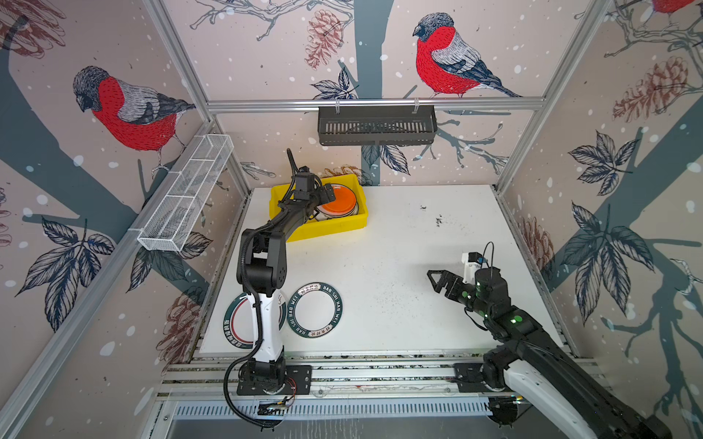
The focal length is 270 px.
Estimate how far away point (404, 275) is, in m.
0.962
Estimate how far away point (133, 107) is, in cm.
68.5
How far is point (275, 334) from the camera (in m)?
0.640
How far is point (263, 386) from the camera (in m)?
0.681
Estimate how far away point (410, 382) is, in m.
0.752
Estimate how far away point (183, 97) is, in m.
0.881
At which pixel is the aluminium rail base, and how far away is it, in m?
(343, 385), 0.735 m
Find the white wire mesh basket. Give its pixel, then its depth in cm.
(173, 218), 73.3 cm
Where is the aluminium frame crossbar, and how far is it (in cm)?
(334, 103), 94.0 cm
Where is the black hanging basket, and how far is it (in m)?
(337, 127), 0.969 m
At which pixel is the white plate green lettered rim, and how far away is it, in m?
(314, 310), 0.870 m
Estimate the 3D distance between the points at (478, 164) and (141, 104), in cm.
122.8
